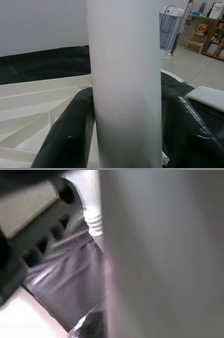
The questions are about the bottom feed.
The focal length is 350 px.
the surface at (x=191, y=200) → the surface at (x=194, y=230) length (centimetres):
0.5
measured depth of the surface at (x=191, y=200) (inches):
2.0
